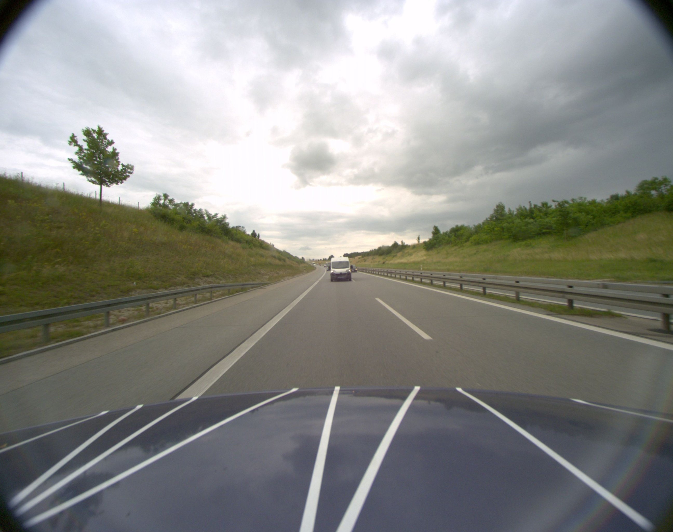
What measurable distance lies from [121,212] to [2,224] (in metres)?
11.8

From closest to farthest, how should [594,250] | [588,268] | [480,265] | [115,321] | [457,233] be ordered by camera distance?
[115,321] < [588,268] < [594,250] < [480,265] < [457,233]

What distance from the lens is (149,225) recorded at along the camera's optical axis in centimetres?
2128

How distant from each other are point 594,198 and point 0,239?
5933cm

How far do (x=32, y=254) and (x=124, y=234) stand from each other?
769 centimetres

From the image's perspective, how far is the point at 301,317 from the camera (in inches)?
307

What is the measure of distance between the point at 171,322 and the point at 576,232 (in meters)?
43.2

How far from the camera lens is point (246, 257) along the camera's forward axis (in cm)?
2985

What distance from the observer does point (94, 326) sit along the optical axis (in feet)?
22.0

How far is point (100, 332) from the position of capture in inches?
245

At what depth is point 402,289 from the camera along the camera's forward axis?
14772mm

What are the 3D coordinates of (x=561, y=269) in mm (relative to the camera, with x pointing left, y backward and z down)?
(-22693, -23996, 53)

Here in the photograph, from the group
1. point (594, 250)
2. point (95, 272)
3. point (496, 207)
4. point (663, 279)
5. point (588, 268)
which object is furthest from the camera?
point (496, 207)

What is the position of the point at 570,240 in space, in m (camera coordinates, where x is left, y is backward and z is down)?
(-29.57, -30.06, -3.62)

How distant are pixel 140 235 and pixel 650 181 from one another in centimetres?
5222

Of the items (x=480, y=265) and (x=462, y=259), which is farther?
(x=462, y=259)

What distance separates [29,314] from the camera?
671 centimetres

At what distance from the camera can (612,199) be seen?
33.2m

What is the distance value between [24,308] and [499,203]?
234 feet

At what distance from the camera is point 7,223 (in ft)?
33.1

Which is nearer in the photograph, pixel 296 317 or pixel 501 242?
pixel 296 317

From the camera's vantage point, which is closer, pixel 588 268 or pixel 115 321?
pixel 115 321

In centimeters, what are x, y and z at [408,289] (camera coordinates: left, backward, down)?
(-447, -1485, 130)
